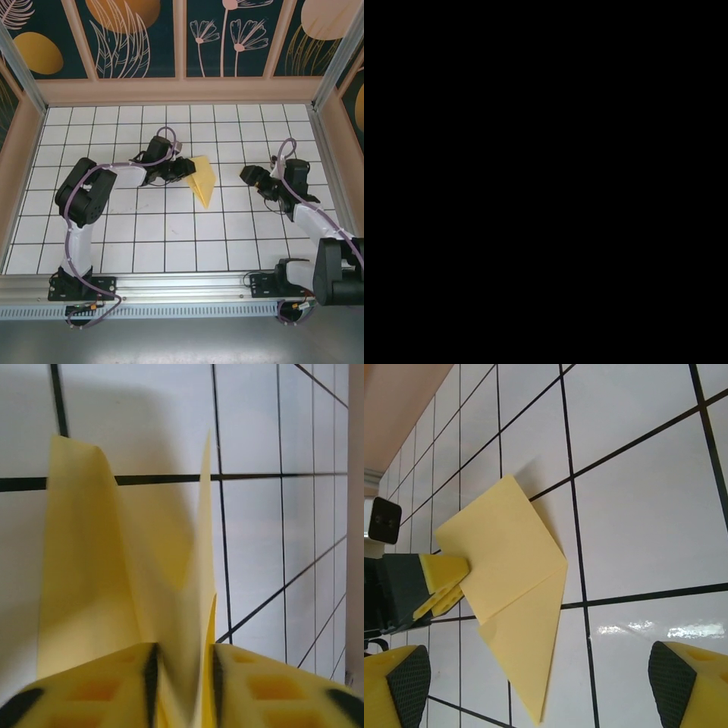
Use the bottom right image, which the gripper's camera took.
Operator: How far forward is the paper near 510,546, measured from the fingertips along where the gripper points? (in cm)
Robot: 16.5 cm
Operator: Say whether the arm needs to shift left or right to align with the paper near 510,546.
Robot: left
